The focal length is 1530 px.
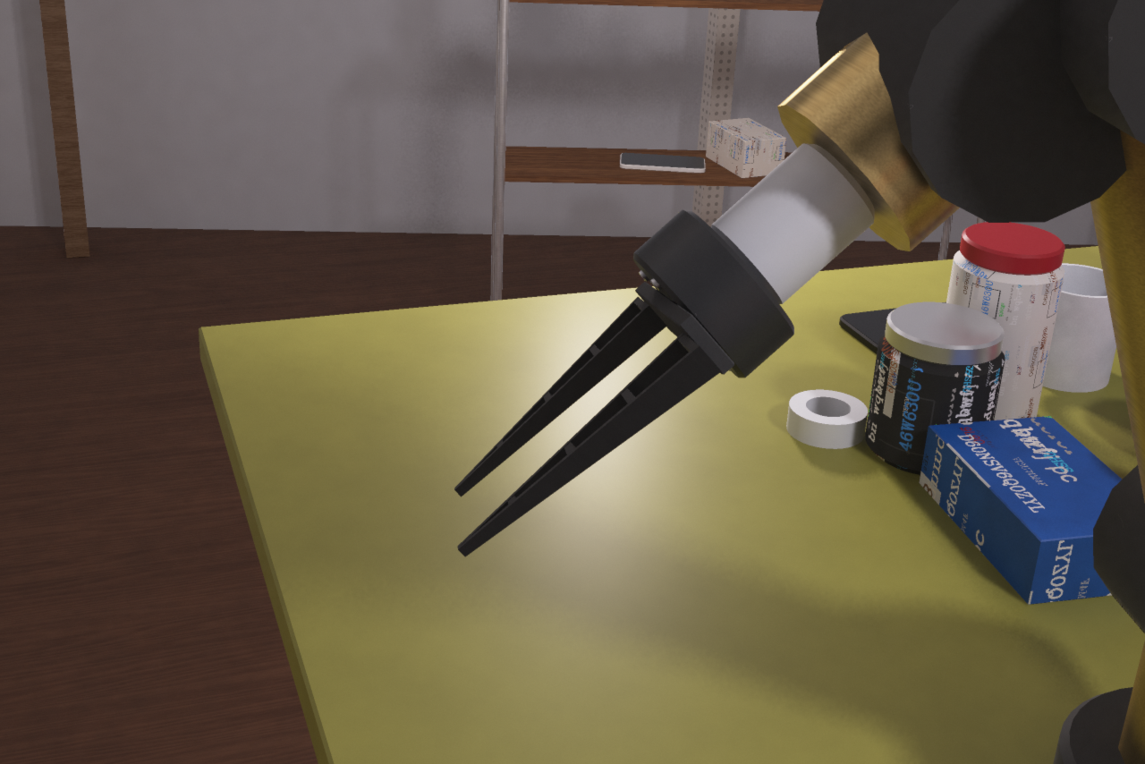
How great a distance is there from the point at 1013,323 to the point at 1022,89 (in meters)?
0.54

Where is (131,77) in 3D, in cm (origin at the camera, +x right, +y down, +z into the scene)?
(-110.3, -76.3, 382.9)

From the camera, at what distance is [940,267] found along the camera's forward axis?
1402mm

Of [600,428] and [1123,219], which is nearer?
[600,428]

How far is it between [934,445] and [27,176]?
11.130ft

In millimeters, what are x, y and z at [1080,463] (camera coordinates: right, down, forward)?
(322, 52, 970)

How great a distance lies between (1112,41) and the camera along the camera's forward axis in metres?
0.50

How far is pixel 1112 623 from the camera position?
88.9cm

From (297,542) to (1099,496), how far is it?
490 millimetres

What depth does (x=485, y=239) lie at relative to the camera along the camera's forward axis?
4040mm

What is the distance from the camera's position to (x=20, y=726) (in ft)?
7.14

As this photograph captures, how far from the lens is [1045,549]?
0.89 meters

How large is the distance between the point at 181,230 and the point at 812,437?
3193mm

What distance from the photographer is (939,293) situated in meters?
1.34

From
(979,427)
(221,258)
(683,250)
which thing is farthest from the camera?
(221,258)

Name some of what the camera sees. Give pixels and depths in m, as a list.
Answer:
- jar (931, 377): 1.004 m

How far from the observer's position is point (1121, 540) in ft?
2.28

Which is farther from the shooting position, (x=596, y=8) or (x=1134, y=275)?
(x=596, y=8)
